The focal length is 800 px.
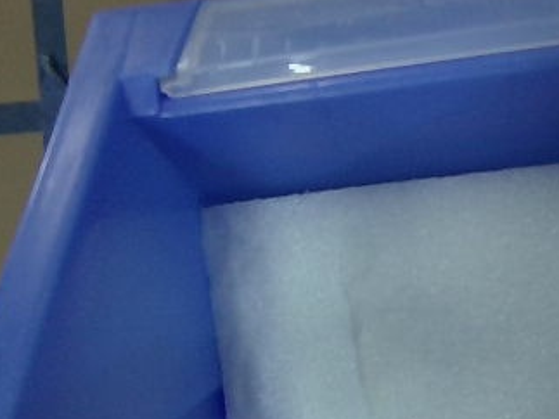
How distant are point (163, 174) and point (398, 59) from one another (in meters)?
0.067

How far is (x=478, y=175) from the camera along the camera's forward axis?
0.719ft

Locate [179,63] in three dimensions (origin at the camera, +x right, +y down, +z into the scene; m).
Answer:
(-0.023, -0.034, 0.197)

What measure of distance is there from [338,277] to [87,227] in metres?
0.078

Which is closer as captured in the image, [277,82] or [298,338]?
[277,82]

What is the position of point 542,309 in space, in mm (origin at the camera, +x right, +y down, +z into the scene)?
(72, 27, 212)

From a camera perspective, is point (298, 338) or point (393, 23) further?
point (298, 338)

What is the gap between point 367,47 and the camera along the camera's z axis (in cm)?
18.8

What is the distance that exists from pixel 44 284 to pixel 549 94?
120mm

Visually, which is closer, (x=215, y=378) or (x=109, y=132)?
(x=109, y=132)

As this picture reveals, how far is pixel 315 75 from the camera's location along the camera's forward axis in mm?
190

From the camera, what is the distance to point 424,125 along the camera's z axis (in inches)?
7.86

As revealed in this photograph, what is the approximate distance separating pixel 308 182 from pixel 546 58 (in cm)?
7.4

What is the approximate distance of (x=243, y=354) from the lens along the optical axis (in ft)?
0.750

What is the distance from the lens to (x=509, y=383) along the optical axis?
0.213 meters

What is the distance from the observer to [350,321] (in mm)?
223

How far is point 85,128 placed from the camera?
0.184 metres

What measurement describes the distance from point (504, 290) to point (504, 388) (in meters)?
0.027

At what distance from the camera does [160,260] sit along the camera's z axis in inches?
7.97

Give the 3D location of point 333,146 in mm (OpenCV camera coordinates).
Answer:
(14, -16, 208)

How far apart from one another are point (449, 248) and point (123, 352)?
0.092 metres
